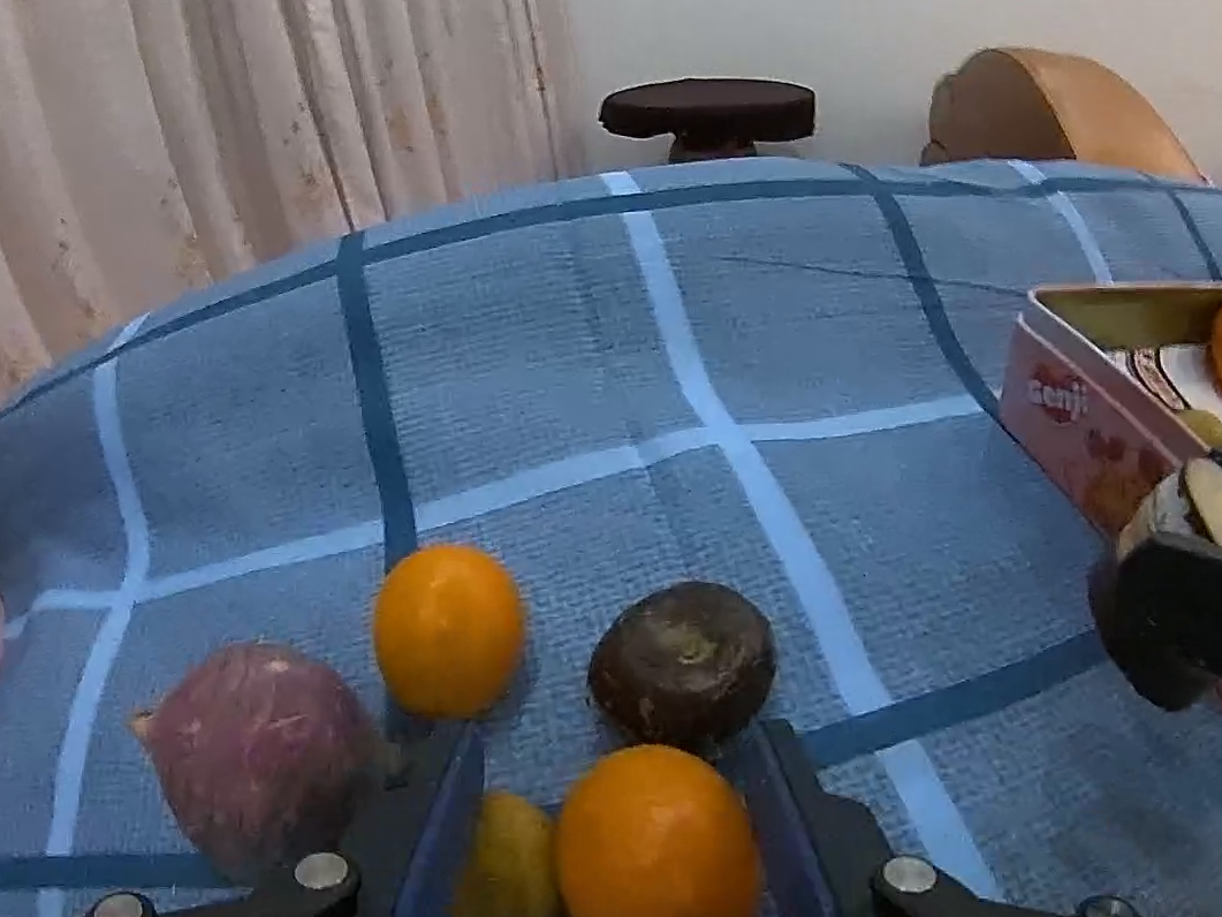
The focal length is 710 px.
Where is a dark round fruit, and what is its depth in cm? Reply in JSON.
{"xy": [681, 668], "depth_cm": 13.6}
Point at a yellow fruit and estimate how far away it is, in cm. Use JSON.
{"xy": [508, 902], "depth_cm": 10.9}
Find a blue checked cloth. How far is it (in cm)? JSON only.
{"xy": [738, 372], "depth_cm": 23.0}
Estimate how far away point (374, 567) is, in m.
0.199
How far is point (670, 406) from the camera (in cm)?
22.3
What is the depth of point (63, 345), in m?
0.721
